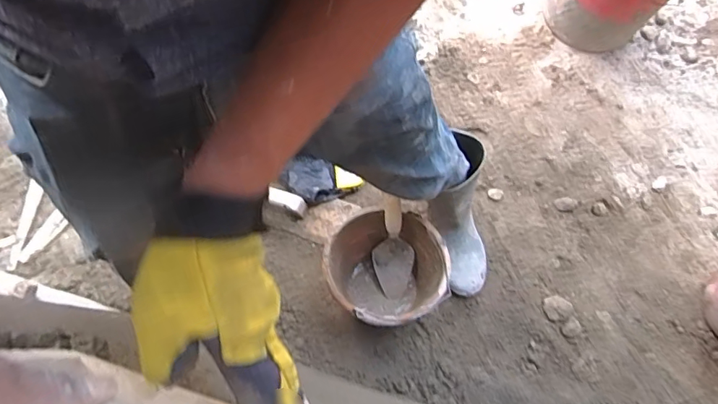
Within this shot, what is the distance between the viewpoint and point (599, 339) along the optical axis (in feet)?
3.591

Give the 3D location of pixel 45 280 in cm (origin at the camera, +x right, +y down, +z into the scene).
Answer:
(-67.5, 16.7, 114.5)

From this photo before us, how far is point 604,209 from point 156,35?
1.170 m

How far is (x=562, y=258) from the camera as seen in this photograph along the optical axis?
3.801 ft

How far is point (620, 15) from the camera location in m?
1.115

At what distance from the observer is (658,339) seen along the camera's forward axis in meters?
1.087

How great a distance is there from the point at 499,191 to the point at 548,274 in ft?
0.759

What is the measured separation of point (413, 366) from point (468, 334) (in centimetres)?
14.1

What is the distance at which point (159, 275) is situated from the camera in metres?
0.296

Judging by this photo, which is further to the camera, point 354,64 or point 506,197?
point 506,197

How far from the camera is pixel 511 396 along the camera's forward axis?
3.415 feet

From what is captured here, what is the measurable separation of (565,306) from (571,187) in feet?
1.028

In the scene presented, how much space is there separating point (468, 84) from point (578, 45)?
12.34 inches

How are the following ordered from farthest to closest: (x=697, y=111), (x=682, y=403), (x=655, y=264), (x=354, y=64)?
(x=697, y=111)
(x=655, y=264)
(x=682, y=403)
(x=354, y=64)

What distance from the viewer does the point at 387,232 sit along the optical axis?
42.81 inches

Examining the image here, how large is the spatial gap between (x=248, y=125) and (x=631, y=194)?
1192 mm

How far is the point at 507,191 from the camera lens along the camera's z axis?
4.037 ft

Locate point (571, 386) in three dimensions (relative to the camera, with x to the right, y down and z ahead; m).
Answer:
(0.458, 0.392, 1.053)

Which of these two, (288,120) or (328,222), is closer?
(288,120)

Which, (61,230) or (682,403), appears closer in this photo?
(682,403)

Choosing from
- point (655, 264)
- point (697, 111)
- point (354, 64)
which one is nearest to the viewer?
point (354, 64)

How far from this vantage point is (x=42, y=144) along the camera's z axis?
17.76 inches

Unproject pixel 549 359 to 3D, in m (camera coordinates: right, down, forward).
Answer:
(0.421, 0.342, 1.077)
